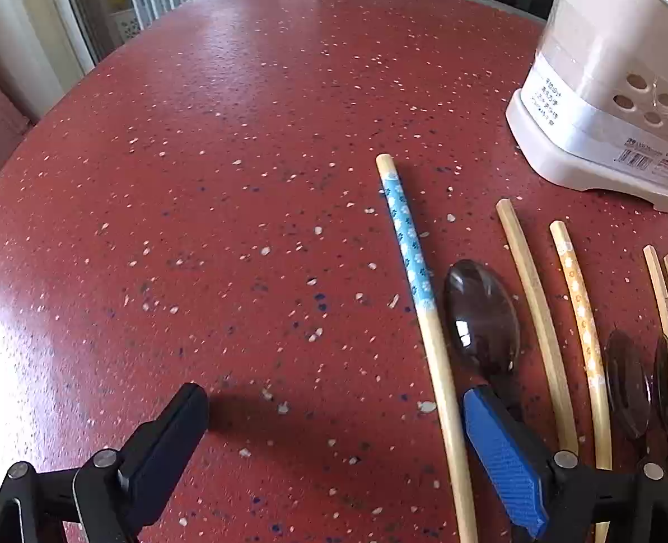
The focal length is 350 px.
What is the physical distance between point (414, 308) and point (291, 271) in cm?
5.0

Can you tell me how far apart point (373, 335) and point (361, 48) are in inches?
9.06

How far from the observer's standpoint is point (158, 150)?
0.577 ft

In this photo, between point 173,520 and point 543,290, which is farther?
point 543,290

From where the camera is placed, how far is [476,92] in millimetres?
208

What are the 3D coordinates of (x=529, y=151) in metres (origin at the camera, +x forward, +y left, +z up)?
(0.168, -0.112, 0.071)

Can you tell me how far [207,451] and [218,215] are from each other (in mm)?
101

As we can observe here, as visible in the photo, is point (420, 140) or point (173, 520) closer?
point (173, 520)

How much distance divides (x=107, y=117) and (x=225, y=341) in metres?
0.210

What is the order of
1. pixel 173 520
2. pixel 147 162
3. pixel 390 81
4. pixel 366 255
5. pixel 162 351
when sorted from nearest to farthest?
pixel 173 520 → pixel 162 351 → pixel 366 255 → pixel 147 162 → pixel 390 81

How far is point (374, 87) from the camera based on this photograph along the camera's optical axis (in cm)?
20.3

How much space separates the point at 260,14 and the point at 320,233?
0.300m

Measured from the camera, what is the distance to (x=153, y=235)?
0.480 feet

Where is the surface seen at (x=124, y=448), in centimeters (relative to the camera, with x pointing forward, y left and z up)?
(6.8, 5.4, -4.5)

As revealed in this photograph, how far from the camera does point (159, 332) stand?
0.124 meters

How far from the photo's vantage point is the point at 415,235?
137mm

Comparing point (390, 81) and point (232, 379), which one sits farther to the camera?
point (390, 81)

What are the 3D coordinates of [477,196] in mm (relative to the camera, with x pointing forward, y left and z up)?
(158, -71, 38)

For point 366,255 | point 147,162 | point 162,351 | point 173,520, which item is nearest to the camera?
point 173,520

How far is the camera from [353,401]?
0.370 feet

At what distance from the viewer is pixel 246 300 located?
13.1cm

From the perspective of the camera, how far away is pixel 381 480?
9.9 centimetres

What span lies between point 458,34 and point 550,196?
218mm
